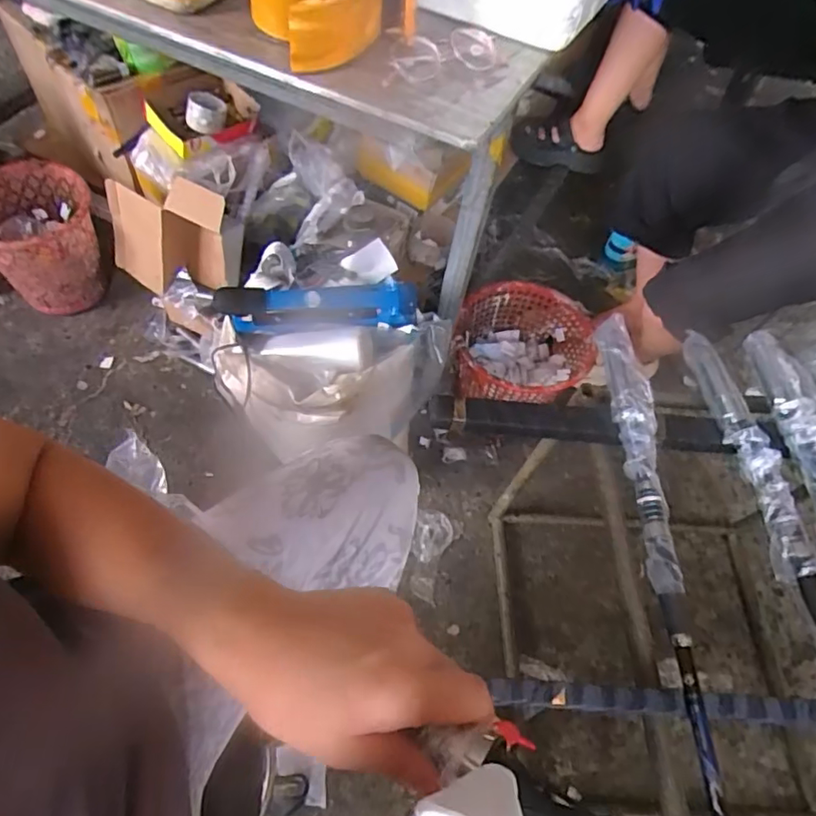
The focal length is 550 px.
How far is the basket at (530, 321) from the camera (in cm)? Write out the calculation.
Opposite edges: (452, 349), (595, 350)
Actual size: about 29.9 cm
Size in the image = sqrt((595 - 452)^2 + (350 - 349)^2) = 143 px
Depth = focal length * actual size / size in the image = 550 * 29.9 / 143 = 115.0 cm
